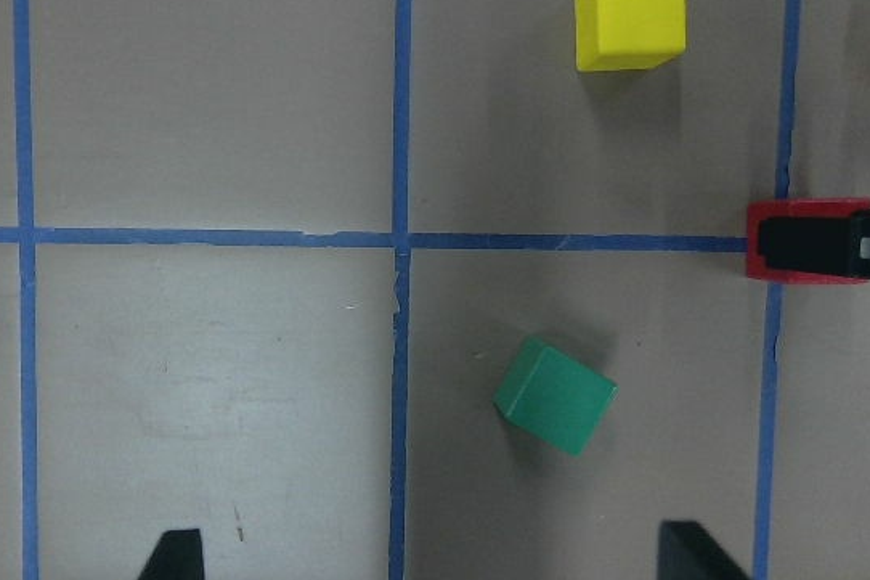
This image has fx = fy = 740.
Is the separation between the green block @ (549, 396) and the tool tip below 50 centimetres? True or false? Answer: true
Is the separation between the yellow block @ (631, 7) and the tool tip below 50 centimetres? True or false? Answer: true
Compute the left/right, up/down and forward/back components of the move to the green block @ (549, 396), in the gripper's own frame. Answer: right 9.1 centimetres, then down 4.3 centimetres, then forward 26.6 centimetres
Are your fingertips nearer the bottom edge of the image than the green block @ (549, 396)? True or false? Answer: true
